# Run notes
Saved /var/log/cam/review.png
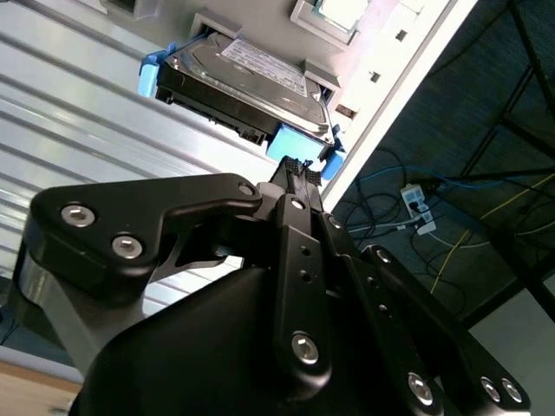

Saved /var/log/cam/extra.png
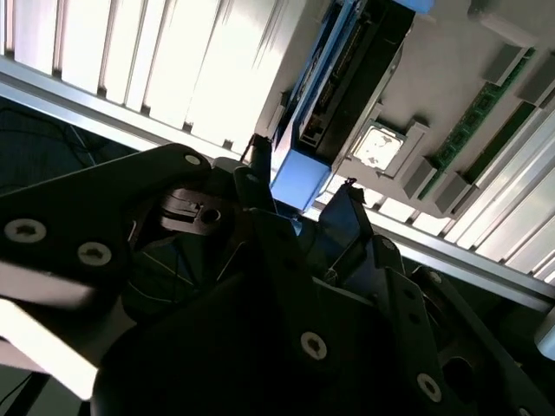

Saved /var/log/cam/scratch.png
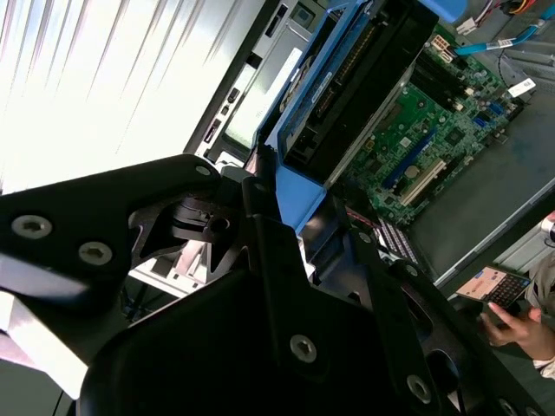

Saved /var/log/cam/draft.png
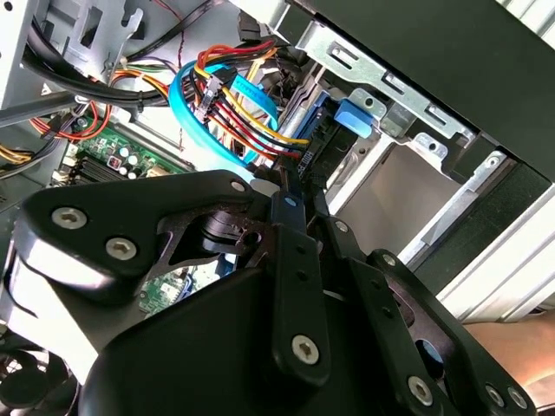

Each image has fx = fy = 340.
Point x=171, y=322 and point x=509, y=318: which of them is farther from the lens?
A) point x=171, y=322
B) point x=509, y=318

B) point x=509, y=318

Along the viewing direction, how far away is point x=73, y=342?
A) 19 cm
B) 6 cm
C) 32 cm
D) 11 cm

B) 6 cm

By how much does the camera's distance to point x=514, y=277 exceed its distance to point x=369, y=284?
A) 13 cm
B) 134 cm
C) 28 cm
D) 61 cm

C) 28 cm

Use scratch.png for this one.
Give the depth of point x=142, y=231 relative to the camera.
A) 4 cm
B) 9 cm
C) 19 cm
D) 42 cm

B) 9 cm

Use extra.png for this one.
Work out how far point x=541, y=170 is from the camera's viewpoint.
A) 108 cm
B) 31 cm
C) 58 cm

B) 31 cm

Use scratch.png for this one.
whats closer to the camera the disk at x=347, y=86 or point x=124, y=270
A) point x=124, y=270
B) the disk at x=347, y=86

A) point x=124, y=270

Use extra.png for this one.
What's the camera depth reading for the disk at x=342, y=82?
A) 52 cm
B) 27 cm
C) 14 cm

C) 14 cm

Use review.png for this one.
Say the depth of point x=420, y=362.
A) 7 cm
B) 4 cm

A) 7 cm

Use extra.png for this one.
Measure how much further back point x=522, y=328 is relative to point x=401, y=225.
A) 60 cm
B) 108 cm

B) 108 cm

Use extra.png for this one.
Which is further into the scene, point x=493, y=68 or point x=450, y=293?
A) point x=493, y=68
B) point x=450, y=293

A) point x=493, y=68

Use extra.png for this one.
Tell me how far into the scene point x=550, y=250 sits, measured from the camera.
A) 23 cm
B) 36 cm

B) 36 cm

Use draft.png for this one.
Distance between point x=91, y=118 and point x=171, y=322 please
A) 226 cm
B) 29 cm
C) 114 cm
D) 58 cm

B) 29 cm

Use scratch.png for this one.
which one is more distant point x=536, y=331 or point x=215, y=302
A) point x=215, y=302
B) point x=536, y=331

B) point x=536, y=331

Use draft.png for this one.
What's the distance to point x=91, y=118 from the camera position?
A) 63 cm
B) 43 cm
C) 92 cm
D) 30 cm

D) 30 cm

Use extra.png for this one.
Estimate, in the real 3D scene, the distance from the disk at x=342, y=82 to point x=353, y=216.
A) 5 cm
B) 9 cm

A) 5 cm

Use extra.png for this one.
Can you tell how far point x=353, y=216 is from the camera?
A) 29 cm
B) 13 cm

B) 13 cm

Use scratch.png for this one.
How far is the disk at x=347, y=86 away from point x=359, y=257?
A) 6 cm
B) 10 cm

A) 6 cm

